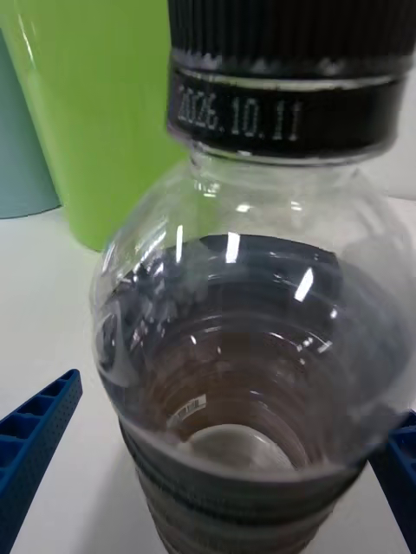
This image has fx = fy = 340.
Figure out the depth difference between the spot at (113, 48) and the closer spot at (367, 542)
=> Approximately 2.1 inches
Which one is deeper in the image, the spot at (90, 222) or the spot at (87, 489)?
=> The spot at (90, 222)
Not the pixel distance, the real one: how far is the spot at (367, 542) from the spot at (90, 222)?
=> Approximately 10.5 inches
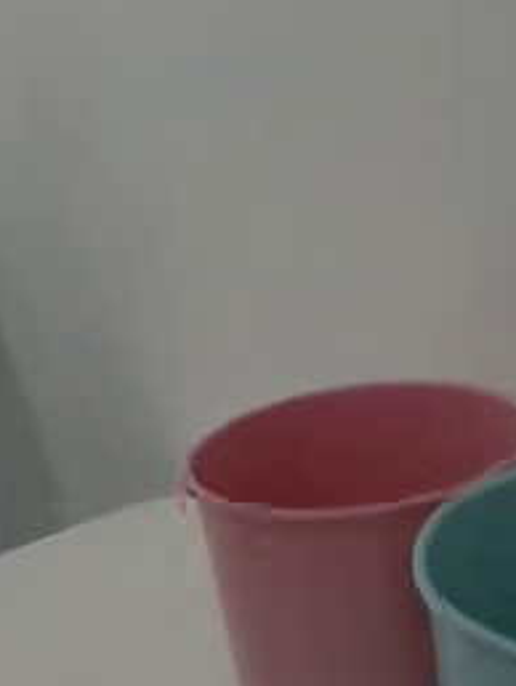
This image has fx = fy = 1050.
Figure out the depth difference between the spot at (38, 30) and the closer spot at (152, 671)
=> Approximately 14.3 inches
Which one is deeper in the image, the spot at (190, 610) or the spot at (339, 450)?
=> The spot at (190, 610)
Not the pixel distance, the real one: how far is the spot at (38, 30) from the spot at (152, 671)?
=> Approximately 26.3 inches
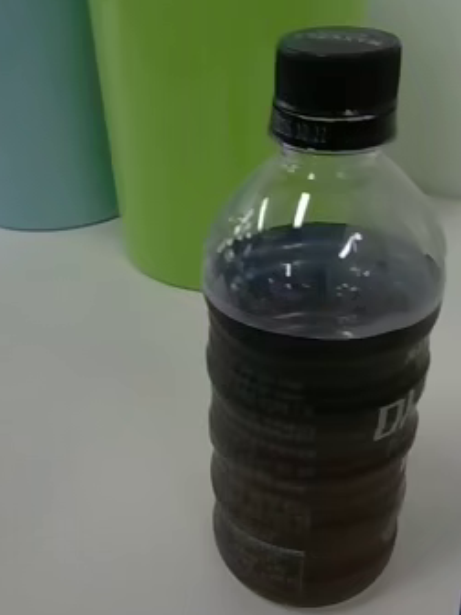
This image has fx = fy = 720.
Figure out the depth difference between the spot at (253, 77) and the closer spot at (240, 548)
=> Approximately 4.9 inches
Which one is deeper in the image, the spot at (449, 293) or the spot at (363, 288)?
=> The spot at (449, 293)
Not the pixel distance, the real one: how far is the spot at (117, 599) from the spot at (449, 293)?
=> Approximately 10.8 inches
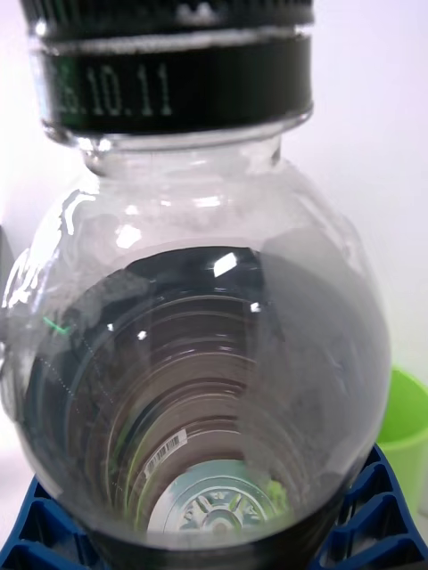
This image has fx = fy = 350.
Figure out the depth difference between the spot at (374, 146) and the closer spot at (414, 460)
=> Approximately 5.7 inches
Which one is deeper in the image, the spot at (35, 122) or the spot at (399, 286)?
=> The spot at (35, 122)
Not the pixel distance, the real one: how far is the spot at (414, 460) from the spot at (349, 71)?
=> Approximately 15.9 inches
